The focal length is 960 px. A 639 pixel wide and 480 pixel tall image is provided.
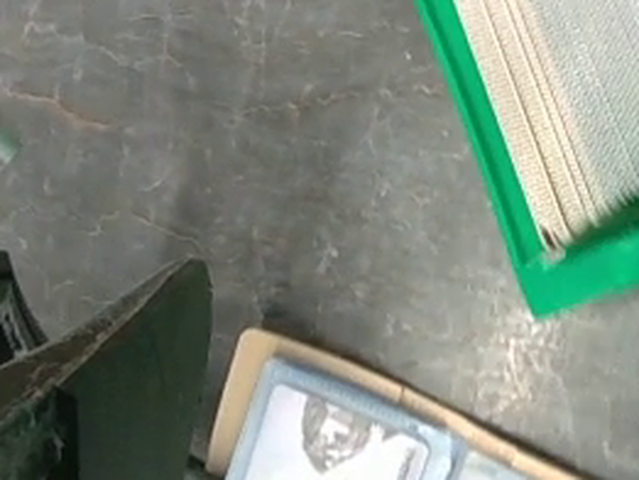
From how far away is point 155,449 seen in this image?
12.8cm

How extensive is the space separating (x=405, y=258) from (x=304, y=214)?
4.1cm

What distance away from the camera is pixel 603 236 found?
0.743 feet

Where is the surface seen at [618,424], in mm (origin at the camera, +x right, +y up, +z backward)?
(87, -54, -276)

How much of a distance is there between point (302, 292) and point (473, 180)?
0.07m

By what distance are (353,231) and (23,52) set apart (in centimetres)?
17.4

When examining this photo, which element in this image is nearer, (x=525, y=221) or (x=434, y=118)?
(x=525, y=221)

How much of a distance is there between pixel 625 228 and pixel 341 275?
121 millimetres

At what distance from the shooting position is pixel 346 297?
1.068ft

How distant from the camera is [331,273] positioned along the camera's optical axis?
328mm

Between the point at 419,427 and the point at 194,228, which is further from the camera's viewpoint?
the point at 194,228

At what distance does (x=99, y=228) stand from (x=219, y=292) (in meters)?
0.06

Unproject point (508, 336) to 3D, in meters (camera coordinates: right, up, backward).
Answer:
(0.058, -0.030, -0.294)

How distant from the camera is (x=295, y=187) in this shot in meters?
0.34

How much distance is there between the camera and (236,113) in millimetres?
349

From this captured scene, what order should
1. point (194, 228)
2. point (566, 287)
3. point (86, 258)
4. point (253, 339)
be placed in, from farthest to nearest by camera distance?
point (86, 258)
point (194, 228)
point (253, 339)
point (566, 287)

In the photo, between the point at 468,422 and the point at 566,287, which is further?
the point at 468,422

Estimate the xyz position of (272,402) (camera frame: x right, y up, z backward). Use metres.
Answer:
(-0.014, -0.053, -0.322)

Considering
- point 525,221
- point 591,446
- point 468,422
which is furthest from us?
point 468,422

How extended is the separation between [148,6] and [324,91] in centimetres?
8.8

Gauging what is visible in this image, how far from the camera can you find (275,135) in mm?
340

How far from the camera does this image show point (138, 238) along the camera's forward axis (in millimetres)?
375

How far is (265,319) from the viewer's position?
1.128 feet
